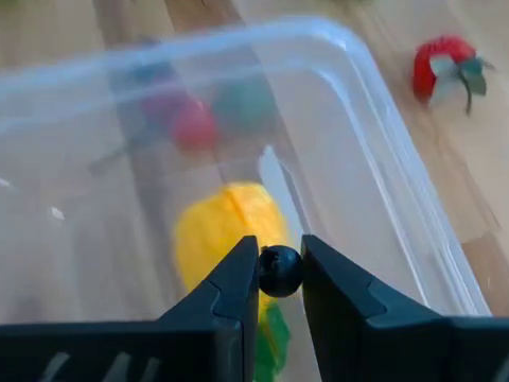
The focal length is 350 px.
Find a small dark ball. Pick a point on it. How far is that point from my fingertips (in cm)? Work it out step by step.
Where the fingertips would meet: pixel (284, 250), depth ≈ 10.9 cm
Small dark ball: pixel (279, 270), depth ≈ 9.6 cm
Ahead = object depth − fingertip depth = 9.6 − 10.9 = -1.3 cm
Right of the fingertips ≈ -0.3 cm
Down from the fingertips ≈ 0.3 cm
Straight-line distance = √(ahead² + right² + down²) = √((-1.3)² + (-0.3)² + 0.3²) = 1.4 cm
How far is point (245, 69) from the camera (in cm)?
20.5
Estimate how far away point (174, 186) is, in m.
0.181
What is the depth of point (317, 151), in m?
0.189
